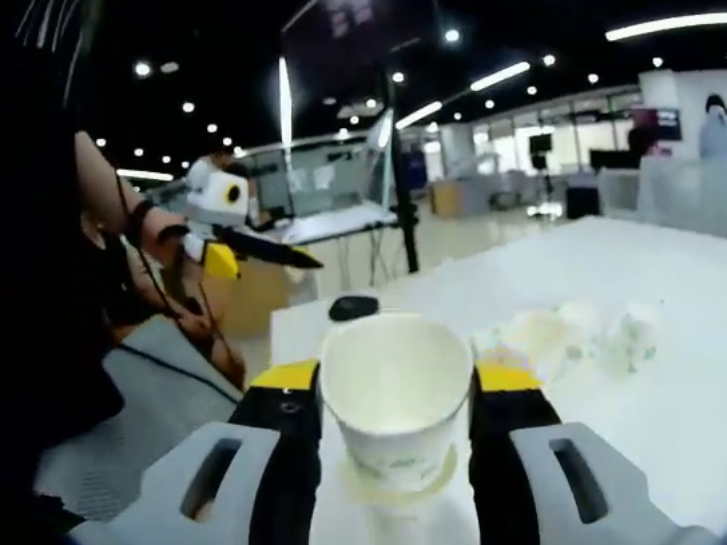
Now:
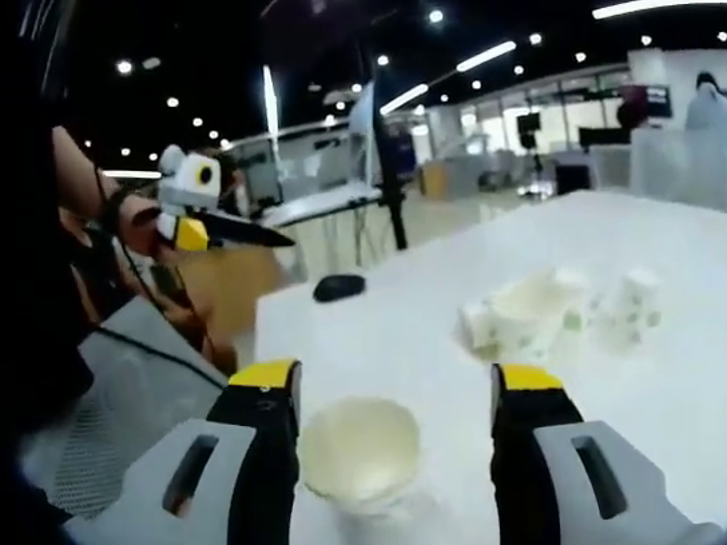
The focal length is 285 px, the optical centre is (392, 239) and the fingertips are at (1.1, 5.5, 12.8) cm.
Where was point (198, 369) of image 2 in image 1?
[217, 386]
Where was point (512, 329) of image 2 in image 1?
[518, 359]
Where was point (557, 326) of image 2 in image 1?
[561, 357]
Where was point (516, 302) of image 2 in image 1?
[523, 333]
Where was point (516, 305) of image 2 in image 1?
[523, 335]
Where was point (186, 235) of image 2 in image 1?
[215, 262]
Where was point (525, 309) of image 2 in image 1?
[531, 340]
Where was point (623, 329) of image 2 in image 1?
[622, 359]
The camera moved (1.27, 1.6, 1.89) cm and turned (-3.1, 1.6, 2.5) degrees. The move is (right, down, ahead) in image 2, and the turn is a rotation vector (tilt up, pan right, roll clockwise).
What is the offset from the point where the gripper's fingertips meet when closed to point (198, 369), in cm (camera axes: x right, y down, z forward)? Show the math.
In image 1: (217, 386)
Lens distortion: too large to triangulate
Depth by eye ≈ 22.3 cm
Right of the camera ≈ -20.3 cm
Down from the camera ≈ 13.6 cm
From the fingertips = (right, down, depth) - fingertips = (-20.3, 13.6, 22.3) - (1.1, 5.5, 12.8) = (-21.4, 8.1, 9.5) cm
Would closing now pinch that exact spot? no
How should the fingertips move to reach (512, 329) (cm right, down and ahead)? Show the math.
In image 1: (518, 359)
Lens distortion: too large to triangulate
Depth by eye ≈ 21.4 cm
Right of the camera ≈ 10.0 cm
Down from the camera ≈ 7.5 cm
From the fingertips = (right, down, depth) - fingertips = (10.0, 7.5, 21.4) - (1.1, 5.5, 12.8) = (8.9, 2.0, 8.6) cm
Would closing now pinch that exact spot? no
